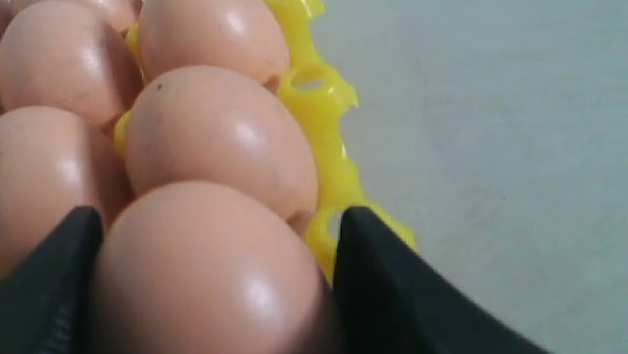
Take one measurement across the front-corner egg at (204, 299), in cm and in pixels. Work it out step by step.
Physical span ≈ 3.8 cm
Opposite edges: (93, 299), (332, 299)
Apparent span = 332 − 93 = 239 px
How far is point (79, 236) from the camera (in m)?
0.102
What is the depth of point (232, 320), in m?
0.086
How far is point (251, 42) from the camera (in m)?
0.159
